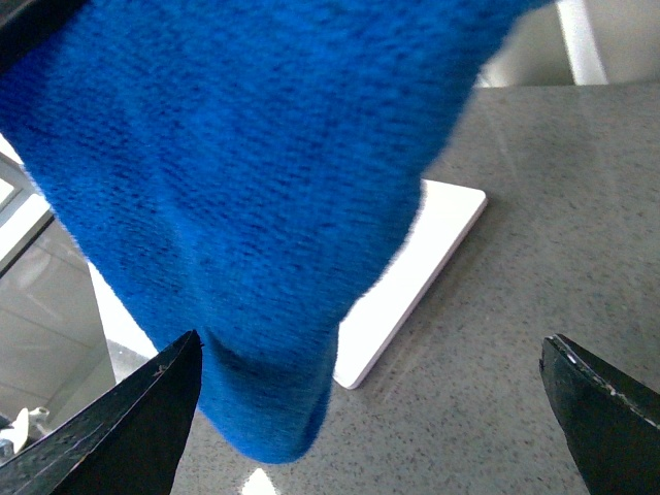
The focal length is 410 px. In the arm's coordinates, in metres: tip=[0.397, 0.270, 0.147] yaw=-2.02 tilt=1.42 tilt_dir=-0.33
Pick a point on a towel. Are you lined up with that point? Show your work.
Towel: pixel (236, 206)
Going straight down, the gripper lands at: (362, 344)
Error right in the picture ≈ 0.004 m
Error up in the picture ≈ -0.001 m
Picture right, in the arm's axes = (cos(yaw), sin(yaw)) = (cos(-2.02), sin(-2.02)) = (-0.434, -0.901)
Picture up, in the arm's axes = (-sin(yaw), cos(yaw)) = (0.901, -0.434)
Move = error right × picture right + error up × picture up = 0.004 × (-0.434, -0.901) + (-0.001) × (0.901, -0.434) = (-0.003, -0.003) m
Goal = tip + move = (0.397, 0.270) + (-0.003, -0.003) = (0.394, 0.267) m
Distance to move = √((-0.003)² + (-0.003)²) = 0.004 m
Lined up (within 0.02 m)? 0.004 < 0.02, so yes
